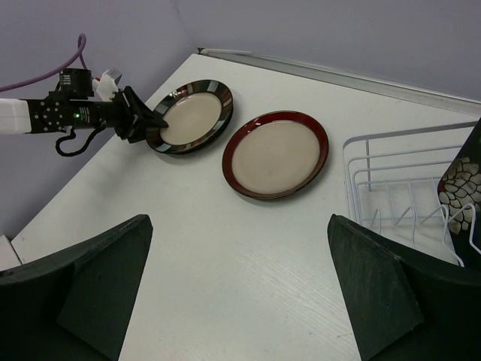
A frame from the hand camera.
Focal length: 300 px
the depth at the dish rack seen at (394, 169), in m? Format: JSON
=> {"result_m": 0.468}
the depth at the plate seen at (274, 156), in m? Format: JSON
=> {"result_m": 0.556}
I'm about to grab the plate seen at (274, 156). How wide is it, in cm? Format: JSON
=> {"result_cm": 19.9}
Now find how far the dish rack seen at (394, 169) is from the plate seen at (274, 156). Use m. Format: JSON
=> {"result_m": 0.203}
